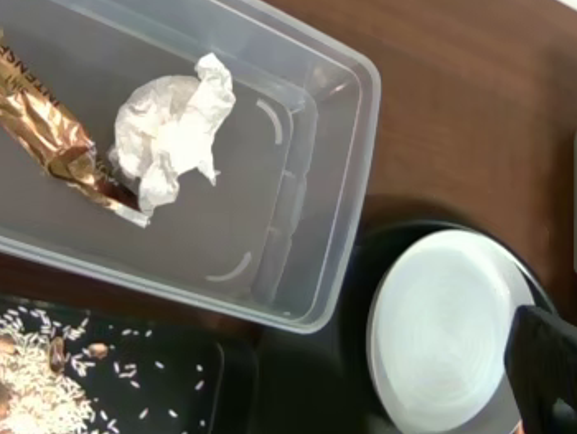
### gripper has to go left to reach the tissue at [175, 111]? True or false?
True

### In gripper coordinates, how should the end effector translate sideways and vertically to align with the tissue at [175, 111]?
5.2 cm left and 6.5 cm down

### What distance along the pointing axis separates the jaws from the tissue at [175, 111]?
About 26.6 cm

